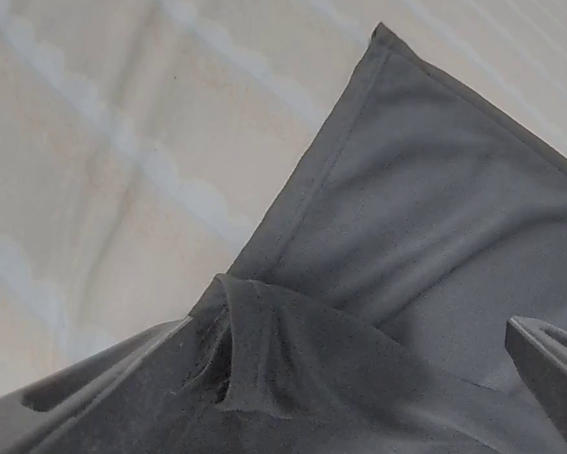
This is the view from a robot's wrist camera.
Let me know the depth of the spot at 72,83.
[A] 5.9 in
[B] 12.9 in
A
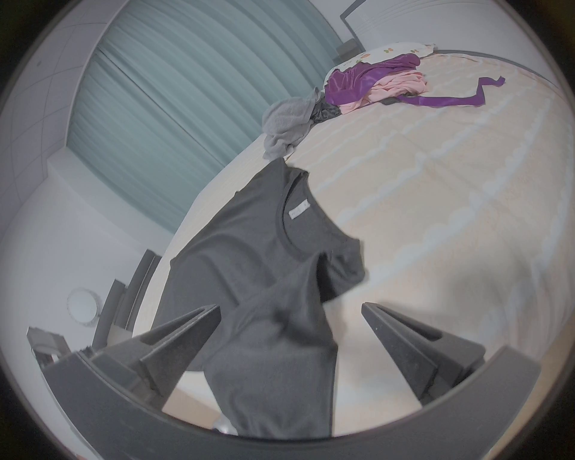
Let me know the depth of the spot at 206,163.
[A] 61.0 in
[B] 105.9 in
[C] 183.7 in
A
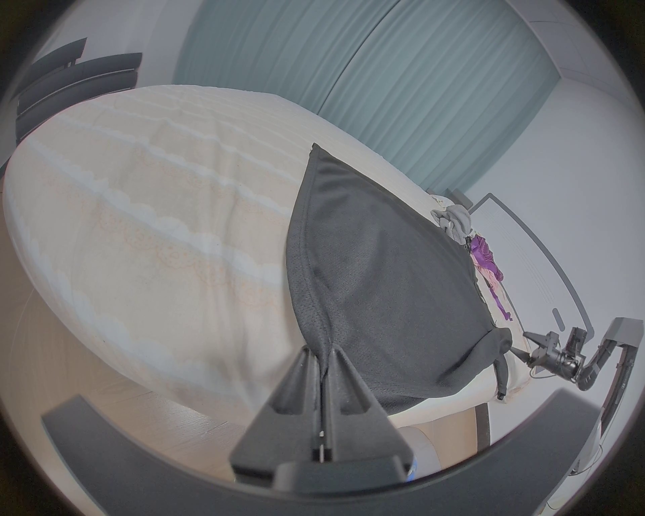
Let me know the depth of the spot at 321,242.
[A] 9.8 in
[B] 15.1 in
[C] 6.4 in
C
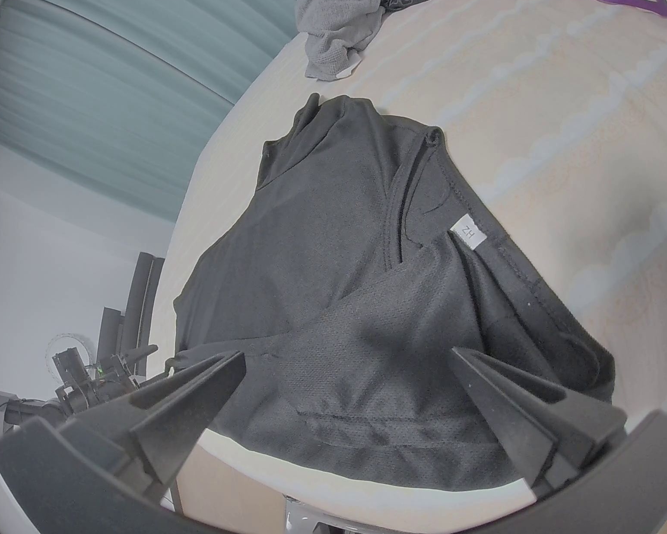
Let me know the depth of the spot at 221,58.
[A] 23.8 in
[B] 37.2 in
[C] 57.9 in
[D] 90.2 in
B
